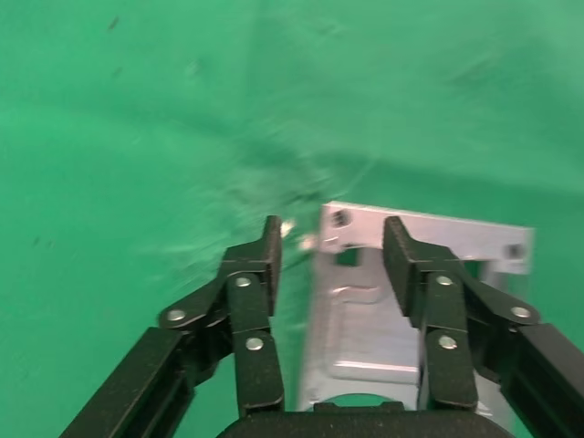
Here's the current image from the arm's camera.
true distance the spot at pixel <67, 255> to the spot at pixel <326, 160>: 5.8 inches.
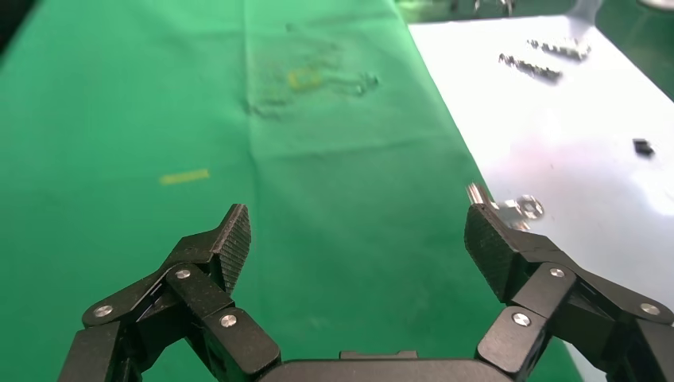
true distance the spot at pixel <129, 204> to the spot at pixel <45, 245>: 3.2 inches.
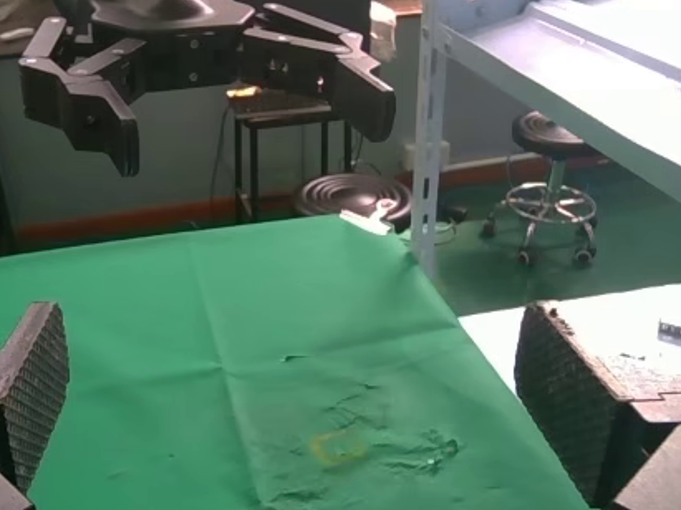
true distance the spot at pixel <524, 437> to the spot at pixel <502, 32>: 15.9 inches.
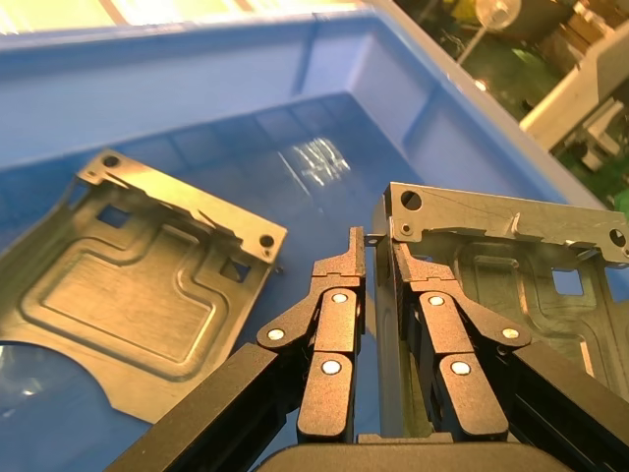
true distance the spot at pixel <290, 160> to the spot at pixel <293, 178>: 0.6 inches.
